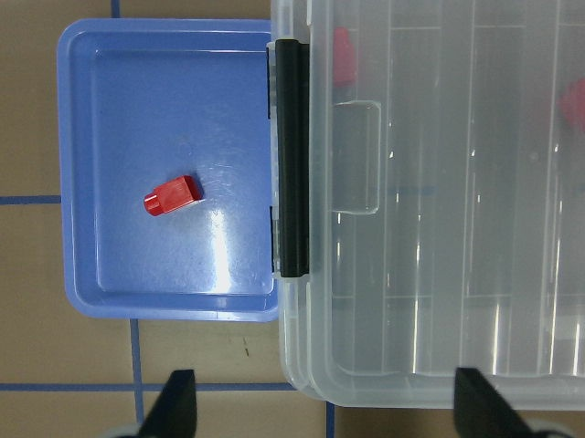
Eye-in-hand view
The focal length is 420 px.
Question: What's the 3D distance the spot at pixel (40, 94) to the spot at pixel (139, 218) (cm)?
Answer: about 18.3 cm

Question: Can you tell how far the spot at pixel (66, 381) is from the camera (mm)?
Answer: about 528 mm

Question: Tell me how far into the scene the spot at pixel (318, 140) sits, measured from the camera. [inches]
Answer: about 12.5 in

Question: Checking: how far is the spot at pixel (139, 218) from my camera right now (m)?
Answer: about 0.500 m

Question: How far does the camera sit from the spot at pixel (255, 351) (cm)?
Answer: about 51.5 cm

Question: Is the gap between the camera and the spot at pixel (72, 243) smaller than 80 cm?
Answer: yes

